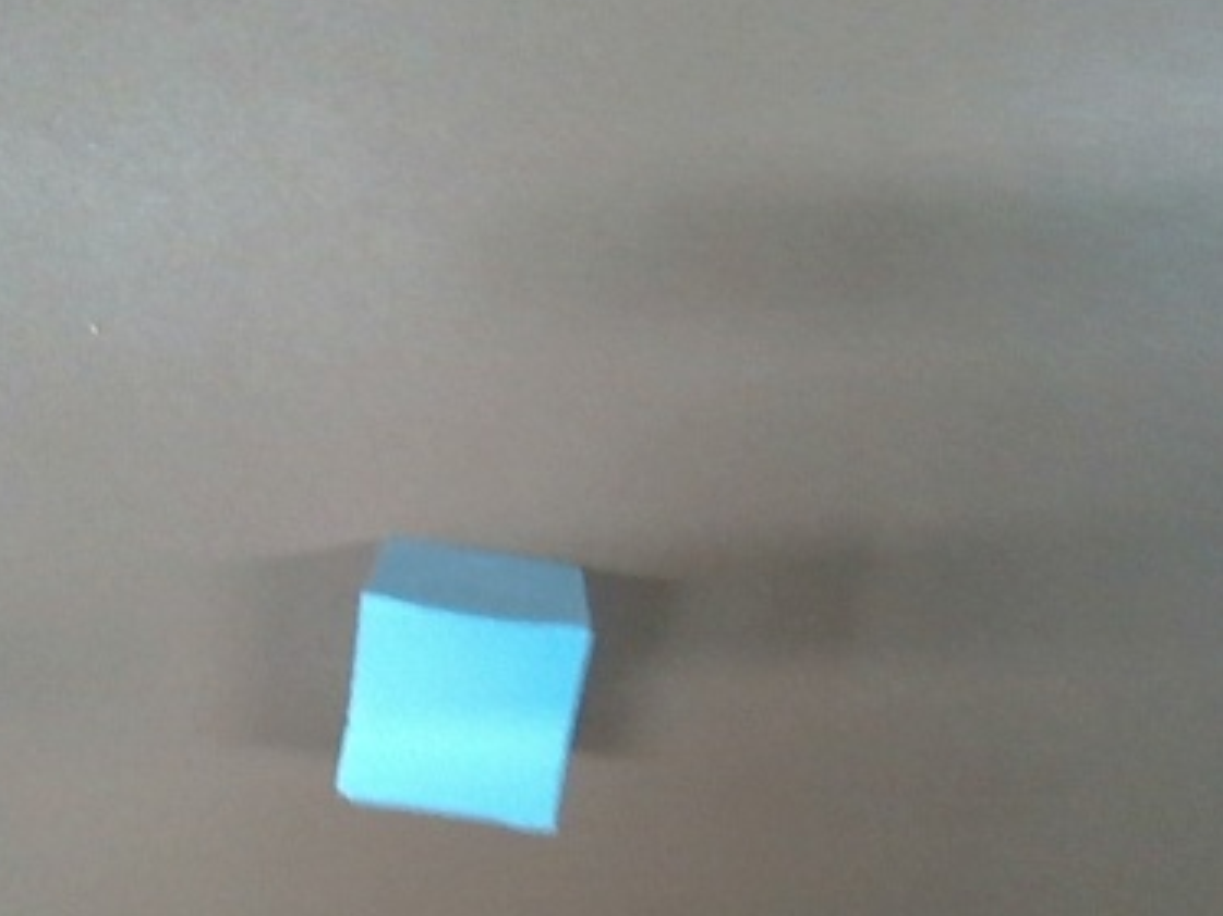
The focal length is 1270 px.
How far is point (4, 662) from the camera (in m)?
0.395
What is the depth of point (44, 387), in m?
0.368
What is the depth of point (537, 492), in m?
0.376
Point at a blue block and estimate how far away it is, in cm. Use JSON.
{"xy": [469, 669], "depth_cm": 33.1}
